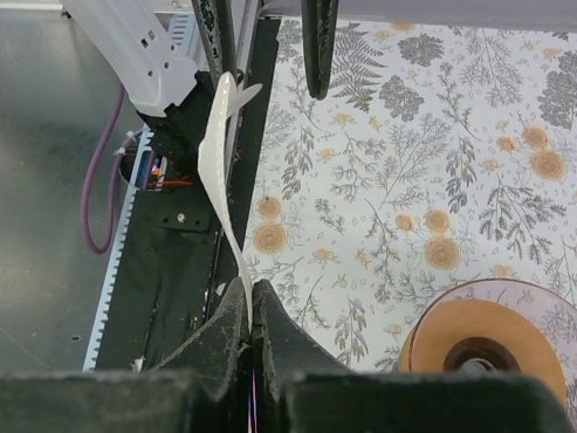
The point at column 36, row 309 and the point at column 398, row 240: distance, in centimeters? 43.8 cm
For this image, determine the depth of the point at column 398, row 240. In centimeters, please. 55.2 cm
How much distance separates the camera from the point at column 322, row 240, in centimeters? 55.4 cm
